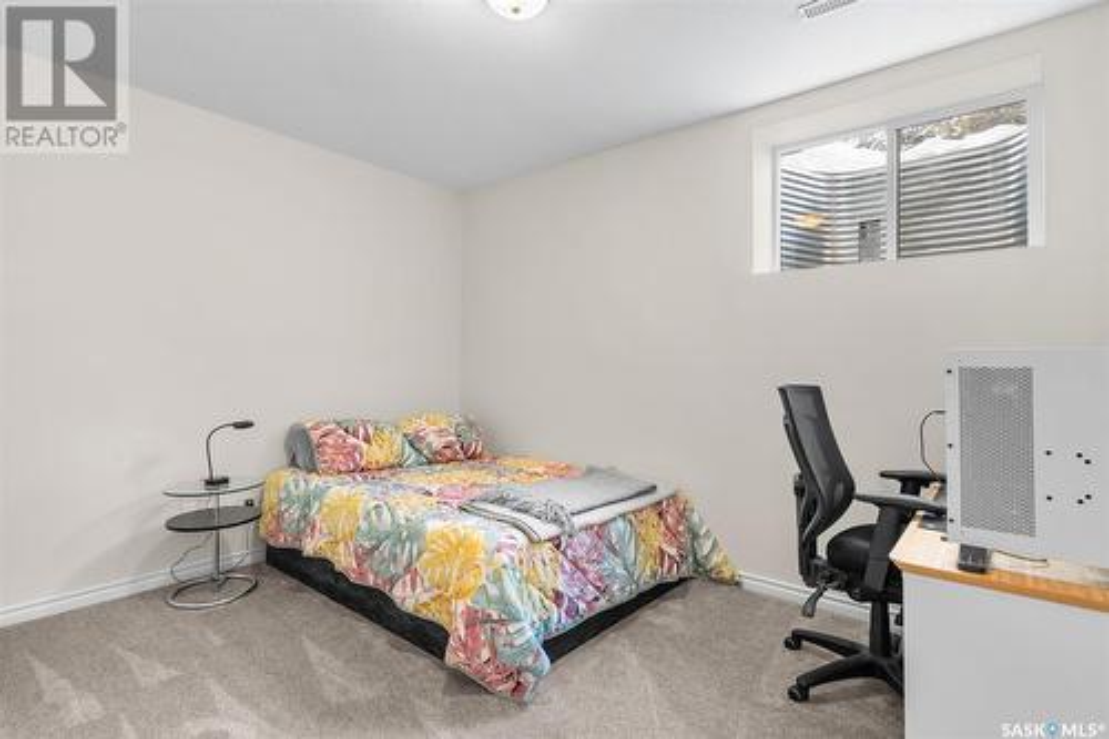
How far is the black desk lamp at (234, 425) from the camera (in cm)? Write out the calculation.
Edges: (236, 419), (205, 487)
True span ≈ 39.7 cm
Apparent span = √((236 − 205)² + (487 − 419)²) = 75 px
Focal length ≈ 550 px
Distance = focal length × true span / apparent span = 550 × 39.7 / 75 = 291.1 cm
